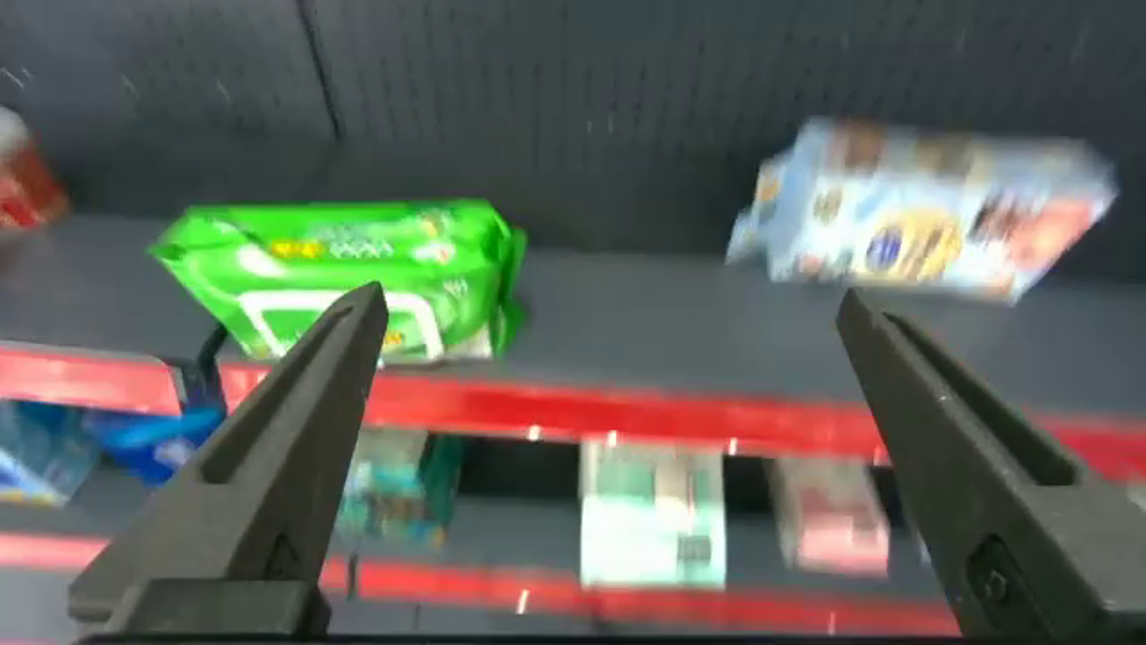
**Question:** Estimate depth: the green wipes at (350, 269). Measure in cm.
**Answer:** 34.5 centimetres.

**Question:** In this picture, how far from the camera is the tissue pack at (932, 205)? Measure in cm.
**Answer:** 41.2 centimetres.

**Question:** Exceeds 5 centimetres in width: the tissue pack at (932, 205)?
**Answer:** Yes.

